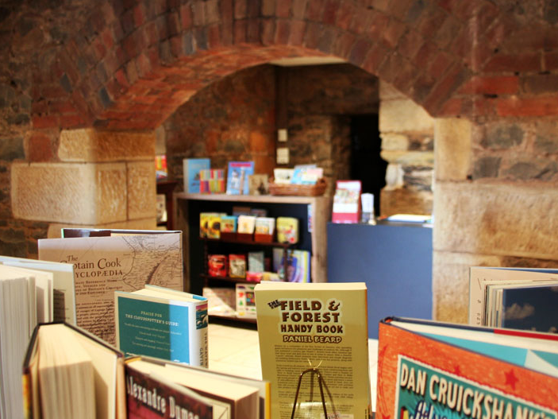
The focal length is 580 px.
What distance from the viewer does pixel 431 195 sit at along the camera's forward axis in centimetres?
555

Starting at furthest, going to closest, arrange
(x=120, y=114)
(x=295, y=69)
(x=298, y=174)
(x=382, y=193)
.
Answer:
(x=295, y=69), (x=382, y=193), (x=298, y=174), (x=120, y=114)

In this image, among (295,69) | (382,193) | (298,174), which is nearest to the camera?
(298,174)

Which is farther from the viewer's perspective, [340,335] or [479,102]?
[479,102]

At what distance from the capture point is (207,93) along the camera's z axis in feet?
21.9

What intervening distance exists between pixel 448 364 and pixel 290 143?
283 inches

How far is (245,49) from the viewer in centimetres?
346

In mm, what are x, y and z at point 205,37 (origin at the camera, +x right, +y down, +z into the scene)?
(-432, -1015, 3394)

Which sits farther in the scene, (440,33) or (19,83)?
(19,83)

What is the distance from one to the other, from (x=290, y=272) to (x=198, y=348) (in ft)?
11.6

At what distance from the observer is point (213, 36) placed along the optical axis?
3380 millimetres

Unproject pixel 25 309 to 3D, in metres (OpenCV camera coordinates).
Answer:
(-0.48, 0.19, 1.09)

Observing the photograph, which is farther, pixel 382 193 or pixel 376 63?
pixel 382 193

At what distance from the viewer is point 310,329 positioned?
1.27 metres

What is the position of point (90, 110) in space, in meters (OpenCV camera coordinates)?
(-1.27, -0.66, 3.88)

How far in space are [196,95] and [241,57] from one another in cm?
289

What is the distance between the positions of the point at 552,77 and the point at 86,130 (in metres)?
2.88

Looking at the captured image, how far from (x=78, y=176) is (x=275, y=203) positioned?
5.75ft

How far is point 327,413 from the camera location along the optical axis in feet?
4.30

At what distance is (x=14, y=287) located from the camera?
3.52 ft

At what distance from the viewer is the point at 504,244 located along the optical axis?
2805 millimetres

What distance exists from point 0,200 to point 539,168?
12.5 ft

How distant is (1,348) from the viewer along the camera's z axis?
3.51ft
